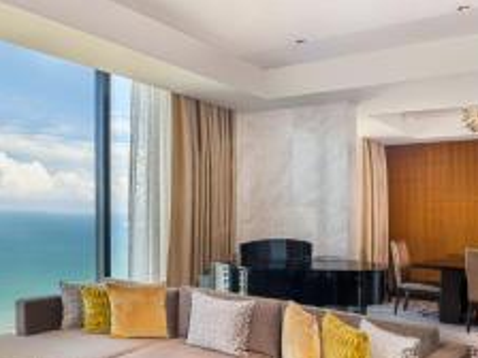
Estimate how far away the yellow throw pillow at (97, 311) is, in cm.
390.0
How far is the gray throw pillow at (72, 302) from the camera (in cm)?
398.8
